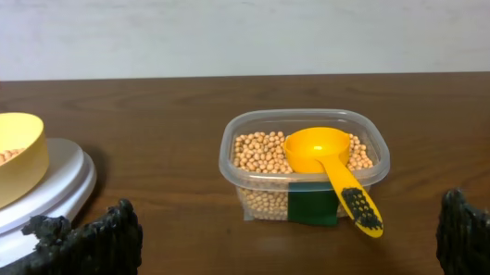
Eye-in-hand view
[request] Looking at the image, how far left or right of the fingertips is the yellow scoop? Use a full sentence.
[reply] Measured sideways from the fingers, the position of the yellow scoop is 1.5in to the right.
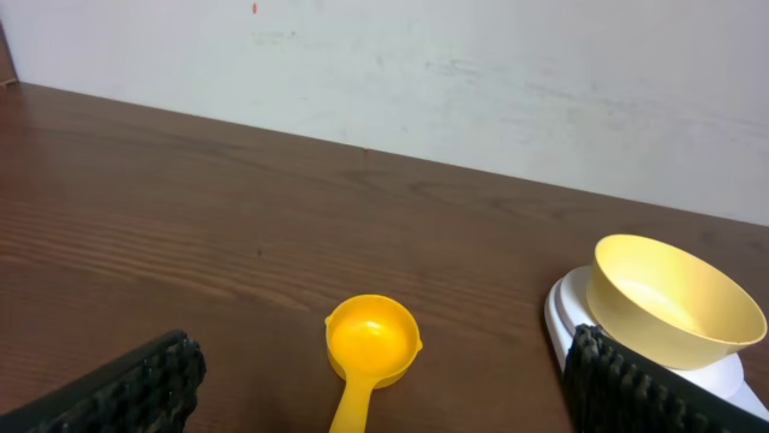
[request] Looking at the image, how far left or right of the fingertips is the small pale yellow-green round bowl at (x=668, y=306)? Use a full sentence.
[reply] Measured sideways from the fingers, the position of the small pale yellow-green round bowl at (x=668, y=306) is 9.8in to the right.
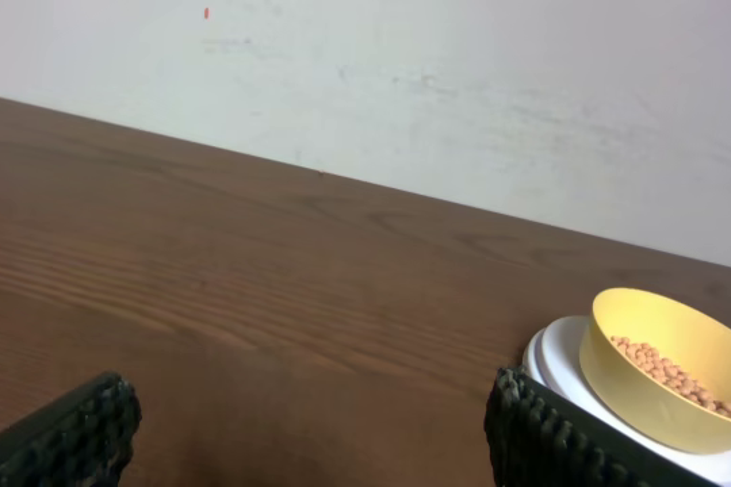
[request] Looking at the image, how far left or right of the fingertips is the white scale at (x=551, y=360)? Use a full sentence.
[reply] Measured sideways from the fingers, the position of the white scale is 6.8in to the right.
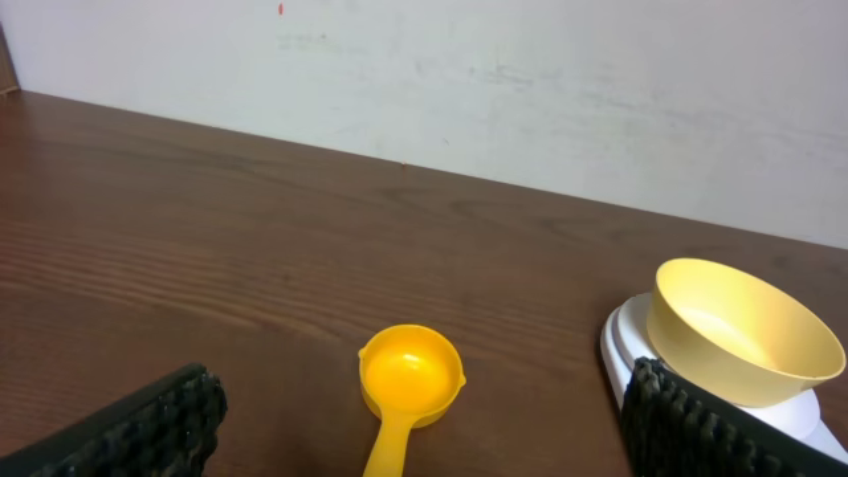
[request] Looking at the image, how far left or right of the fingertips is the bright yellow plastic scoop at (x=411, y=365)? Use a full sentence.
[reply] Measured sideways from the fingers, the position of the bright yellow plastic scoop is 0.4in to the left.
